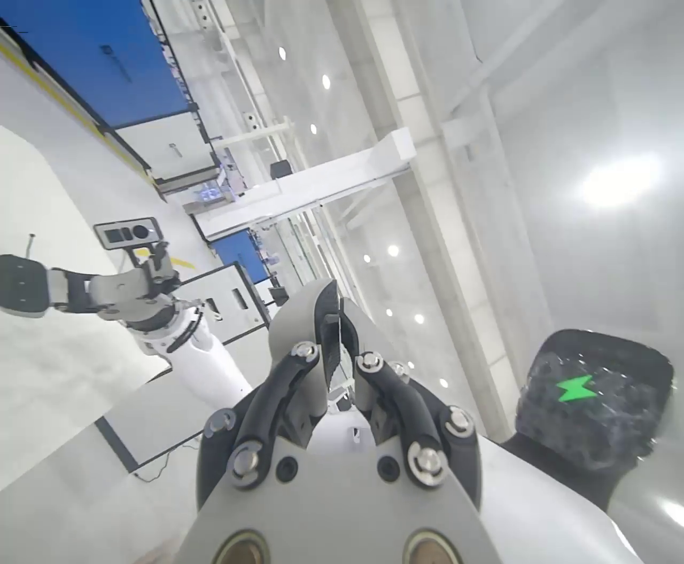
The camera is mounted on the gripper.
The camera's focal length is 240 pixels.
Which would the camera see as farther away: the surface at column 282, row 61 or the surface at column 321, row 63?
The surface at column 282, row 61 is deeper.
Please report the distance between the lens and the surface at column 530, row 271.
Maybe 2.9 meters.
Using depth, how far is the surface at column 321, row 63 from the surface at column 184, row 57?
About 1.8 meters apart.
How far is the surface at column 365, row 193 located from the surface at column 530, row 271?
About 2.5 meters.
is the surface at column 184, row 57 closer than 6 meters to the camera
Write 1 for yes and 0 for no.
1
